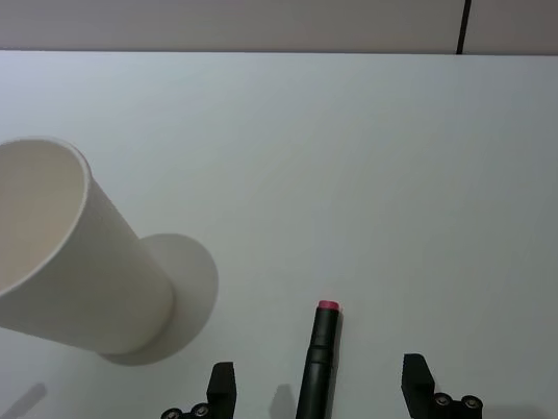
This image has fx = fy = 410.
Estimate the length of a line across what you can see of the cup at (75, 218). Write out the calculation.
Actual size ≈ 10.2 cm
Endpoints: (75, 149), (75, 346)
Size in pixels = 346 - 149 = 197 px
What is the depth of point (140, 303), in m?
0.23
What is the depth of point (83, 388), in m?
0.26
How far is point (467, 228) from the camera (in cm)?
27.3
